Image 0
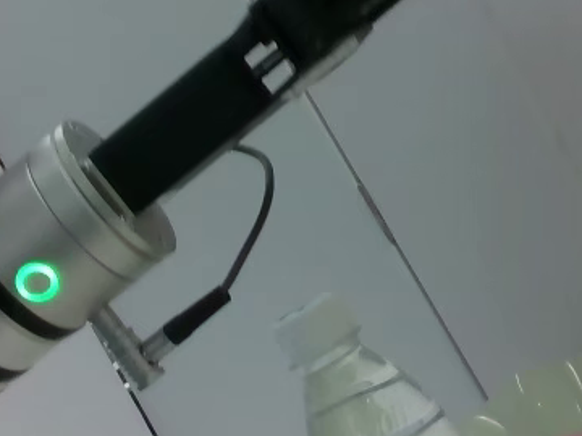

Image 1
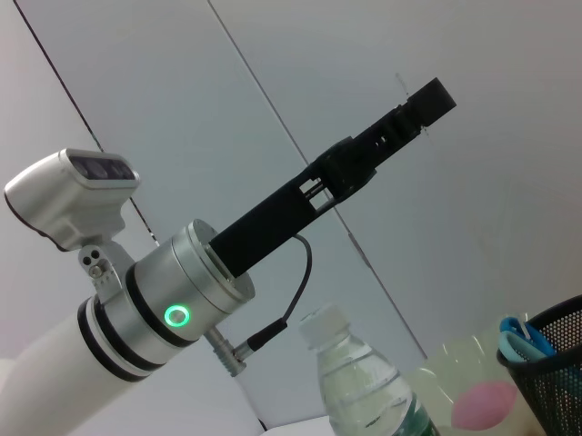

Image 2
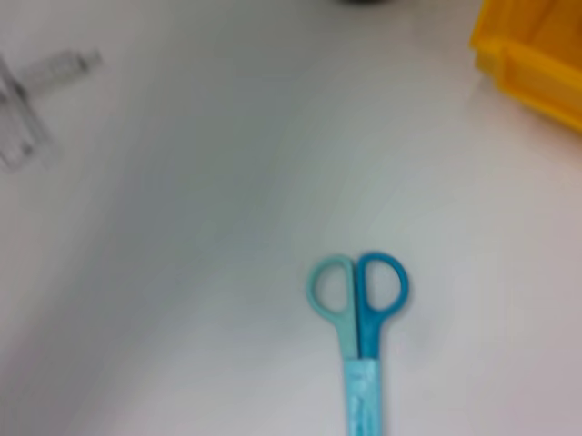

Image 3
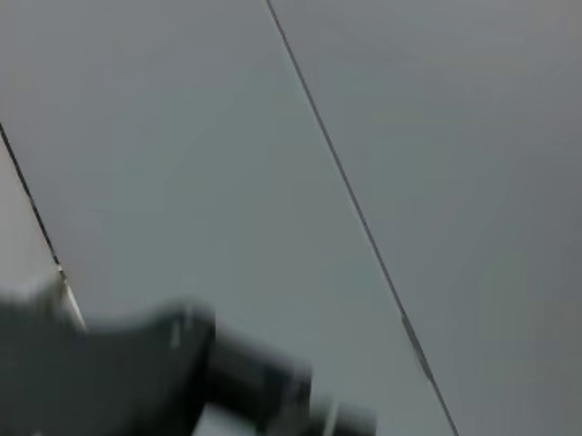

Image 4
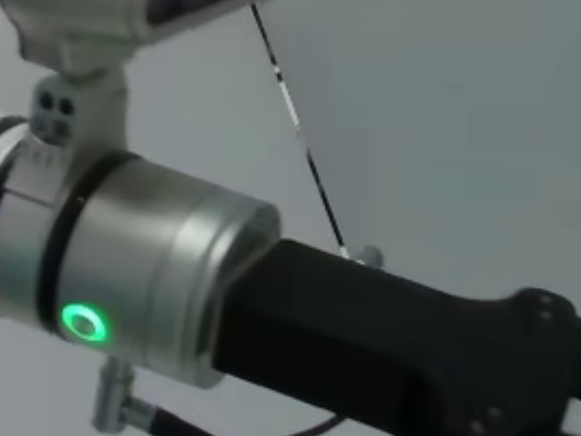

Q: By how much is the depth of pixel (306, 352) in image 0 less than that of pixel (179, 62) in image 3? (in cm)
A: 40.8 centimeters
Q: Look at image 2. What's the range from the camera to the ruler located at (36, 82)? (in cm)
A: 34.4 centimeters
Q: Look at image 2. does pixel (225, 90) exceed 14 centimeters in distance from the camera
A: yes
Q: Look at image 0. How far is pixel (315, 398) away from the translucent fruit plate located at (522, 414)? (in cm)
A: 25.5 centimeters
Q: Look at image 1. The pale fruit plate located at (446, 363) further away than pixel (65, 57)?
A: no
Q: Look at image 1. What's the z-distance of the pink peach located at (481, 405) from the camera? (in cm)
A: 42.1 centimeters
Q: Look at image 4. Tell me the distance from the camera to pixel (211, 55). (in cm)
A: 96.5 centimeters
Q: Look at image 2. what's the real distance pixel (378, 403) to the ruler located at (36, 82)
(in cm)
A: 27.6 centimeters
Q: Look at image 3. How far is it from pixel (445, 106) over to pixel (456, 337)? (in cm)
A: 15.5 centimeters
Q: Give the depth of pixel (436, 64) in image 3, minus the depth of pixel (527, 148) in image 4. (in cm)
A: -15.0 centimeters
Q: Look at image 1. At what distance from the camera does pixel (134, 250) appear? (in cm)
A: 93.1 centimeters
